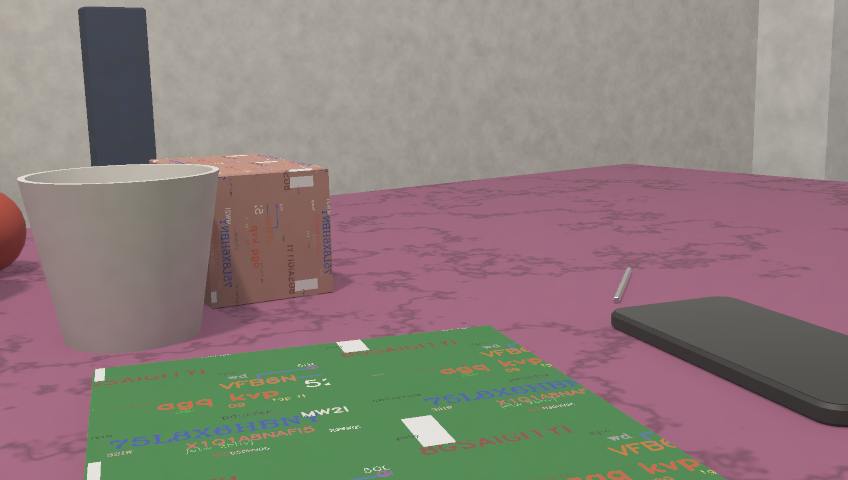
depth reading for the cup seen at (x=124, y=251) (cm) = 40.7
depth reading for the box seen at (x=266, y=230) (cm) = 50.6
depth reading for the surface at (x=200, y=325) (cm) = 45.5
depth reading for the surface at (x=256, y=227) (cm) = 50.3
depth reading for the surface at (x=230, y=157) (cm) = 60.0
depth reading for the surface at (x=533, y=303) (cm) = 49.7
